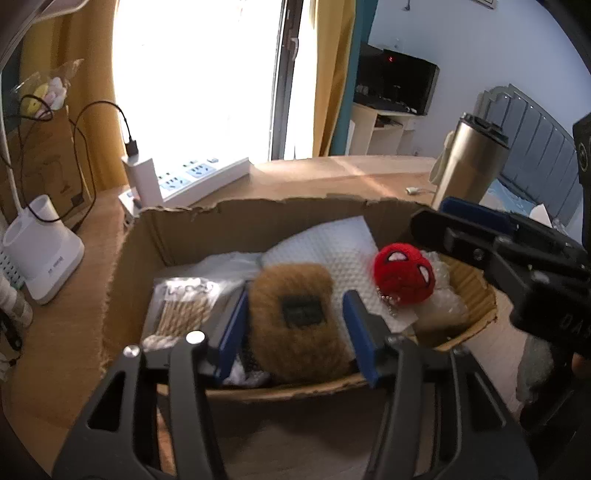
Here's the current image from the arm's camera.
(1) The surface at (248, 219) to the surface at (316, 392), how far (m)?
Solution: 0.127 m
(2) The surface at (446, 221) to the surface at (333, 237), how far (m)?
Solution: 0.090 m
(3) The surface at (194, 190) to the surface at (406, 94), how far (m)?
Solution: 1.723 m
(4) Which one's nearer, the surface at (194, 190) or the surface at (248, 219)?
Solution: the surface at (248, 219)
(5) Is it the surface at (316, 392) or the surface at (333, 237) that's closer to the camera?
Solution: the surface at (316, 392)
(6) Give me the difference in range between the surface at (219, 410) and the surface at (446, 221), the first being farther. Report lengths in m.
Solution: 0.028 m
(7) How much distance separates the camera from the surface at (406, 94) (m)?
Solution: 1.275 m
